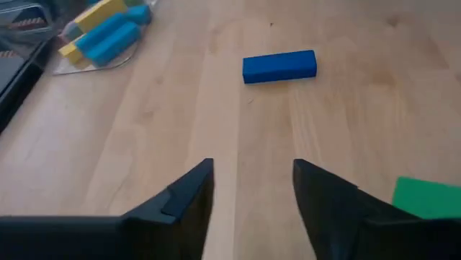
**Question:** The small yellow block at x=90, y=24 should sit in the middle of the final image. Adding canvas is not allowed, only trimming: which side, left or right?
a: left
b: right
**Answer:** b

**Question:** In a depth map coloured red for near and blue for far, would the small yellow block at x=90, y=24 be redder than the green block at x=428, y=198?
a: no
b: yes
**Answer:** a

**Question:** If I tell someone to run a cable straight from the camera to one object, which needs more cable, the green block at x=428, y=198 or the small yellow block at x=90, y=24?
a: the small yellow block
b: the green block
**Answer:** a

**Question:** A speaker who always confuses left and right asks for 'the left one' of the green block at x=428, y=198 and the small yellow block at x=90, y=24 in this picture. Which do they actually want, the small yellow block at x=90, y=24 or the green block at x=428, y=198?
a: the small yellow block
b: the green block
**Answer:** b

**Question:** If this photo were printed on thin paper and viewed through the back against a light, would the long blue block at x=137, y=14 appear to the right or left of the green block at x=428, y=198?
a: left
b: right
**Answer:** b

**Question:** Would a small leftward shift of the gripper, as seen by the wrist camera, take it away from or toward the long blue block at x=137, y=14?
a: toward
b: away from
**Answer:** a

